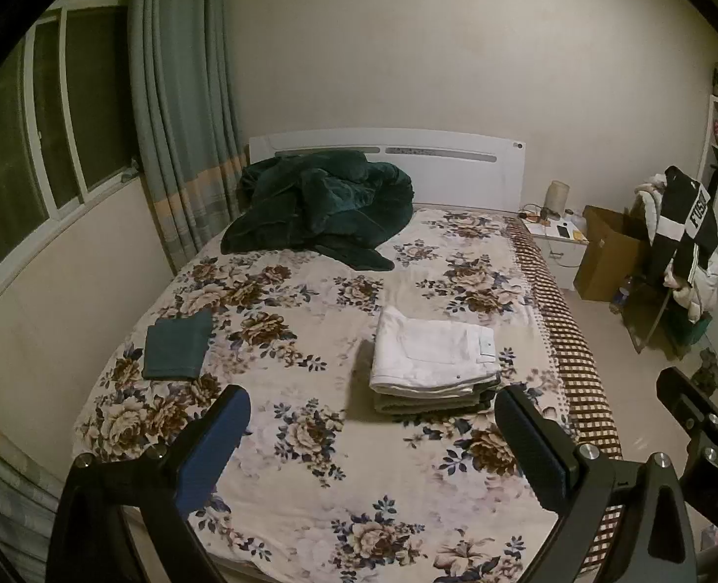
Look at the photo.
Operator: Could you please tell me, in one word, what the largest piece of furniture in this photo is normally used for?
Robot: Sleeping
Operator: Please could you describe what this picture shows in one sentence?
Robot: Two dark gripper arms reach over a bed with a floral sheet, on which lie a bundled dark green blanket, a small folded green cloth and a stack of folded clothes with a white item on top.
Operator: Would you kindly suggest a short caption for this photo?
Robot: Robot grippers facing folded clothes
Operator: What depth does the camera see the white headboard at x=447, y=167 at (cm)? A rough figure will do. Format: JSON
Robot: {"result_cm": 232}
